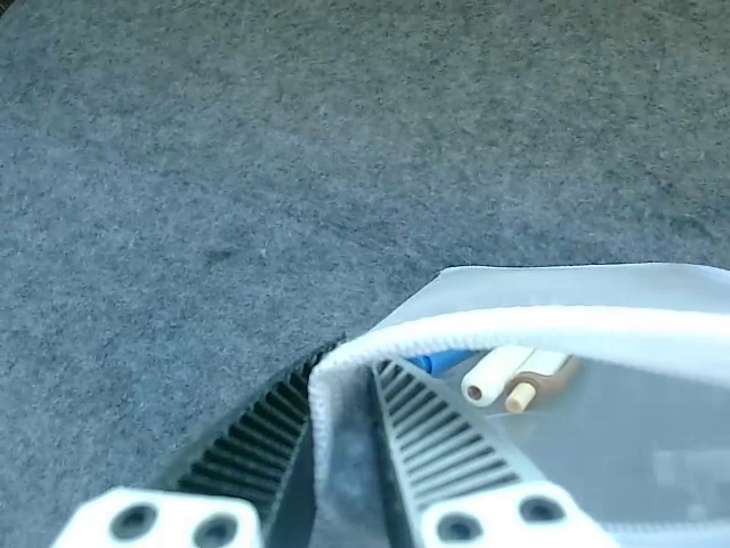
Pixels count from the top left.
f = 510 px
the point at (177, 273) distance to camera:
11.5 inches
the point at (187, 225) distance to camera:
11.9 inches
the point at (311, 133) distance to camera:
12.7 inches
